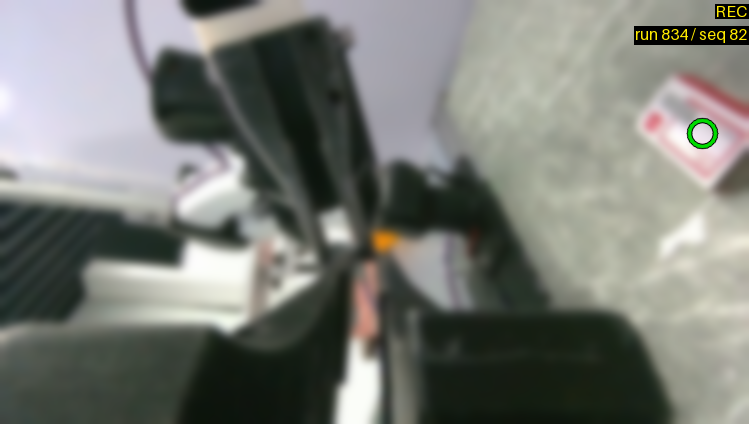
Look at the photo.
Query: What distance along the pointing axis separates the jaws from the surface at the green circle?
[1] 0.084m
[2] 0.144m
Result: [1]
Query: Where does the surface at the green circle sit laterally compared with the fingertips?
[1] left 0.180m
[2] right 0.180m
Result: [2]
